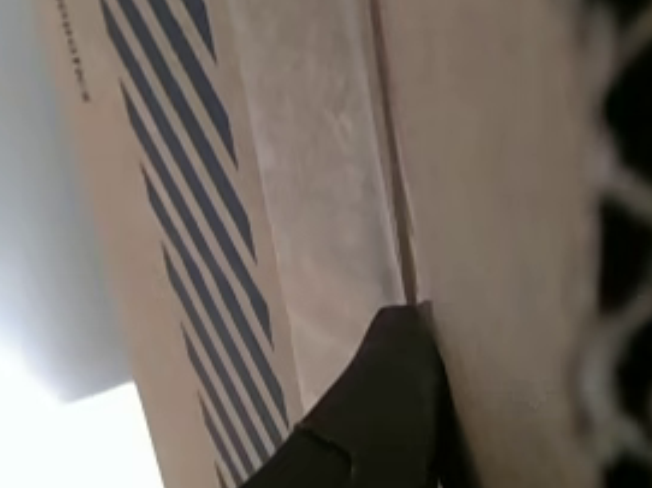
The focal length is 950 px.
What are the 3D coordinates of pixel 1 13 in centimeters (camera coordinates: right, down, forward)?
(-6.6, -4.7, 19.0)

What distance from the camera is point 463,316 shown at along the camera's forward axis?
8.7 cm

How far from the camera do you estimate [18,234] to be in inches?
8.13

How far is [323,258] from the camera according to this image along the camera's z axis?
0.407 feet

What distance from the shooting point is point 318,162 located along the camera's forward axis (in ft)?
0.382

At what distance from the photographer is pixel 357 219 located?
0.372 ft

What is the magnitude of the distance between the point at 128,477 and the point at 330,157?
154 millimetres

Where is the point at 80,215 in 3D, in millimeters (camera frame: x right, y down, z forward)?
(-55, -7, 214)

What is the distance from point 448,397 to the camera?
87 millimetres

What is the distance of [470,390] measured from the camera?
0.292ft

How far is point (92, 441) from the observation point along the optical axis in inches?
9.16

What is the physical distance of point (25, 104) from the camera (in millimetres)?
198

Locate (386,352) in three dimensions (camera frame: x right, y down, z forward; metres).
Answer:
(0.006, 0.010, 0.091)

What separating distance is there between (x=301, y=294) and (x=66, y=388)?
11.2 cm

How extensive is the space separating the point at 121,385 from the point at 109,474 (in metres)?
0.024
